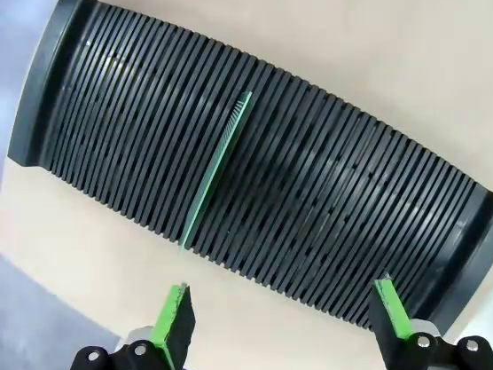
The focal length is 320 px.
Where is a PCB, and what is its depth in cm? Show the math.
Pixel: (218, 166)
Edge pixels: (180, 246), (249, 92)
Size in pixels = √((249 − 180)² + (246 − 92)²) = 169 px
Actual size ≈ 14.6 cm
Depth = focal length × actual size / size in pixels = 320 × 14.6 / 169 = 27.6 cm
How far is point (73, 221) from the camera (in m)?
0.297
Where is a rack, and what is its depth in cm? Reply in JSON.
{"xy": [355, 213], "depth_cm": 27.0}
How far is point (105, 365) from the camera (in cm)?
8.3
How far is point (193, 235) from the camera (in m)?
0.276
